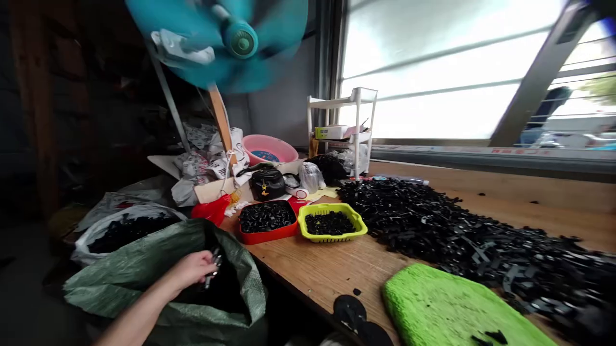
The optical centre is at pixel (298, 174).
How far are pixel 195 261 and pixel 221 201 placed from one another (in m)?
0.248

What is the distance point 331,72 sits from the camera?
2.837 ft

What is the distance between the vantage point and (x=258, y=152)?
103.3 centimetres

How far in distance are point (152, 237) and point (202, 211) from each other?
0.471 feet

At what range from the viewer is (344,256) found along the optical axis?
0.372 meters

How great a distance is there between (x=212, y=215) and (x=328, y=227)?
406 millimetres

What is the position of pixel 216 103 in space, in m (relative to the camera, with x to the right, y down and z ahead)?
(-0.271, -0.313, 0.501)

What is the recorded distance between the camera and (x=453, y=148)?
2.246ft

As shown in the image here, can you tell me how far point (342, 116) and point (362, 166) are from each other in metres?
0.472

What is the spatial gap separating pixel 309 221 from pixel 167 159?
831 millimetres

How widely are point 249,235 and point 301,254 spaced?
0.150m

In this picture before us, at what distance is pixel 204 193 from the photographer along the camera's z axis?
0.543 meters

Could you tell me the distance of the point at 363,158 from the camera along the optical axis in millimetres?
812

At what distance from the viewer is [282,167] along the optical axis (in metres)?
0.752

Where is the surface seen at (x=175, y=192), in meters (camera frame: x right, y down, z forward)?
(-0.524, 0.105, 0.644)

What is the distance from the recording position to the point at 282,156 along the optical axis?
39.50 inches

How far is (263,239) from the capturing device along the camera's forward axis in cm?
41.8

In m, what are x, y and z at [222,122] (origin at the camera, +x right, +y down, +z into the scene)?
(-0.263, -0.240, 0.524)
